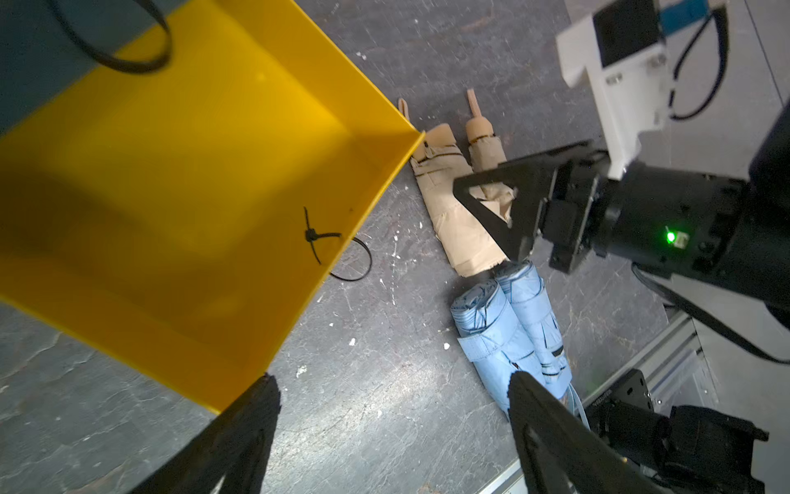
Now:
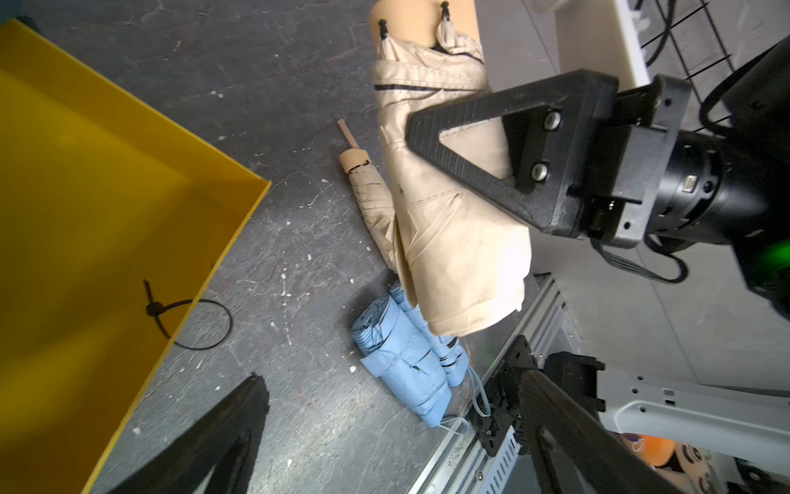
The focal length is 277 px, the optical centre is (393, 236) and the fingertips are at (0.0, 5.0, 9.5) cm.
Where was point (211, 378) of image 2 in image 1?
[327, 314]
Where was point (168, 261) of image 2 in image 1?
[319, 197]
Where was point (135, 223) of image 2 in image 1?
[299, 159]
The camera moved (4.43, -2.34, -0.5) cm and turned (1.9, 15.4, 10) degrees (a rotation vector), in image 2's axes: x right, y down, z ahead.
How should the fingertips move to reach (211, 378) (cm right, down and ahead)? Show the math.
Same point in image 1: (327, 314)
Lens distortion: small
Without the rotation = (327, 314) rotated by (-1.9, -15.4, -10) degrees = (258, 351)
Disparity in x = 258 - 211 = 47 px
Pixels from centre = 258 - 393 = -135 px
Depth = (focal length * move right - pixels from centre * move ahead) / disparity = (277 * 4.43 - (-135) * (-0.5)) / 47 = (1227.11 - 67.5) / 47 = 1159.61 / 47 = 24.7 cm
Right of the camera ~ -16.3 cm
Down from the camera ~ 11.9 cm
Offset = (right, down, depth) - fingertips = (-16.3, 11.9, 24.7) - (0.0, 5.0, 9.5) = (-16.3, 6.9, 15.2) cm
Is that point where the fingertips would close? no
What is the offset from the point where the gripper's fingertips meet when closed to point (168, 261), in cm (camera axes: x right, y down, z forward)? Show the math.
Same point in image 1: (319, 197)
Lens distortion: small
Without the rotation = (319, 197) rotated by (-1.9, -15.4, -10) degrees = (226, 224)
Disparity in x = 226 - 168 = 58 px
Pixels from centre = 226 - 393 = -167 px
Depth = (focal length * move right - pixels from centre * move ahead) / disparity = (277 * 4.43 - (-167) * (-0.5)) / 58 = (1227.11 - 83.5) / 58 = 1143.61 / 58 = 19.7 cm
Right of the camera = (x - centre x) * depth / focal length = (168 - 393) * 19.7 / 277 = -16.0 cm
Down from the camera = (y - centre y) * depth / focal length = (261 - 236) * 19.7 / 277 = 1.8 cm
Offset = (right, down, depth) - fingertips = (-16.0, 1.8, 19.7) - (0.0, 5.0, 9.5) = (-16.0, -3.2, 10.2) cm
Is that point where the fingertips would close? no
